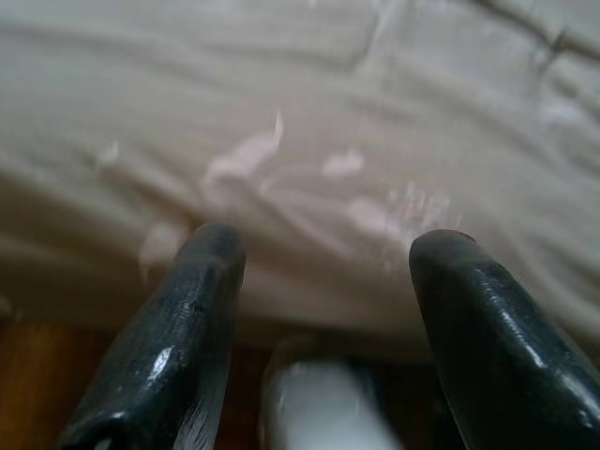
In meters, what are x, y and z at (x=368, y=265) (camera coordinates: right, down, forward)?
(0.043, 0.027, 0.237)

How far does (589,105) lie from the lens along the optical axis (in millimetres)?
294

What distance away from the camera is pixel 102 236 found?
234mm

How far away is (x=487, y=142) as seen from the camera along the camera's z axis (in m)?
0.269

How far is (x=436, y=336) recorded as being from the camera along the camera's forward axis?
3.37 inches

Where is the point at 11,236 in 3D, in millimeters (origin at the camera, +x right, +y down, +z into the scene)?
(-180, 8, 235)

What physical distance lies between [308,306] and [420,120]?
6.03 inches

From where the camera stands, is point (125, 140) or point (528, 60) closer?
point (125, 140)

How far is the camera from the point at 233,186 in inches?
9.38

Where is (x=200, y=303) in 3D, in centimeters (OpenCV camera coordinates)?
(-1.7, 1.3, 6.3)

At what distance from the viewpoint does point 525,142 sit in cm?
27.4

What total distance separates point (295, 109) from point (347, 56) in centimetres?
6.6

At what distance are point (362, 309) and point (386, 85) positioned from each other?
164 mm

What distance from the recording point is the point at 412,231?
24.0 centimetres

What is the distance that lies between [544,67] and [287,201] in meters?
0.252

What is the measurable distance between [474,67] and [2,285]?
38.7 centimetres

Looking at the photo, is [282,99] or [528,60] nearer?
[282,99]

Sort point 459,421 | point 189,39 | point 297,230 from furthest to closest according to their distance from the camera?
point 189,39 > point 297,230 > point 459,421

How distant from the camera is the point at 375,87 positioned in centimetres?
27.6

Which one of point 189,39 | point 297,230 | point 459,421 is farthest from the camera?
point 189,39

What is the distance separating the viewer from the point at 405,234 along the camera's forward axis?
9.43 inches

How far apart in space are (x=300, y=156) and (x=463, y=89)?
144 mm
